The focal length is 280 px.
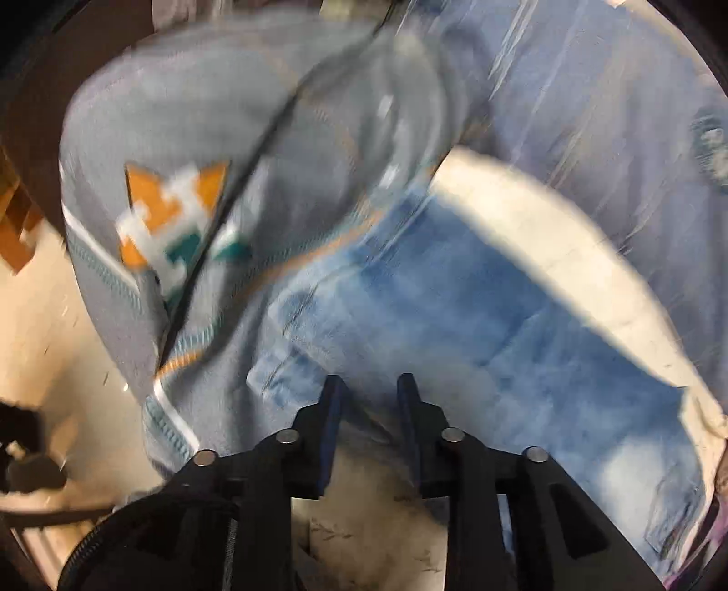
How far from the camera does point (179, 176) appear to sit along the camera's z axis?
201mm

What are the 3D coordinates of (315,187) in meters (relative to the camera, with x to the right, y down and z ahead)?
(-0.047, -0.108, 0.243)

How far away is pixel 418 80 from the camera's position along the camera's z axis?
0.295 metres

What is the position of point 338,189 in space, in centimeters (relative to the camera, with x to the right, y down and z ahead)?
(-2.6, -10.8, 24.9)

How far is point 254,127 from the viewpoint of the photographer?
0.735 feet

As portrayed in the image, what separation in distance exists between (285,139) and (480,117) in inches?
10.60

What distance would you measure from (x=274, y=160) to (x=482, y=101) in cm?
30.5

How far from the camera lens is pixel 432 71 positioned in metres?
0.302

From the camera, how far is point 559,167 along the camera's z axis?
0.265m

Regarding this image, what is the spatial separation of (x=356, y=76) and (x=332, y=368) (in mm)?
337

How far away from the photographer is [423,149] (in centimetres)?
28.3

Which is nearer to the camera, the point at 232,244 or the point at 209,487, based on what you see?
the point at 209,487

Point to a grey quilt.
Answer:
(218, 150)

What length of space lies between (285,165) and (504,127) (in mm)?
295

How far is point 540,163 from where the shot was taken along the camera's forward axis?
0.282 metres

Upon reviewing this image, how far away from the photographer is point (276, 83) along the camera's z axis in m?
0.230

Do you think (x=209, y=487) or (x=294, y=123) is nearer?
(x=209, y=487)

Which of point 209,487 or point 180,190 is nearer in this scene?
point 209,487
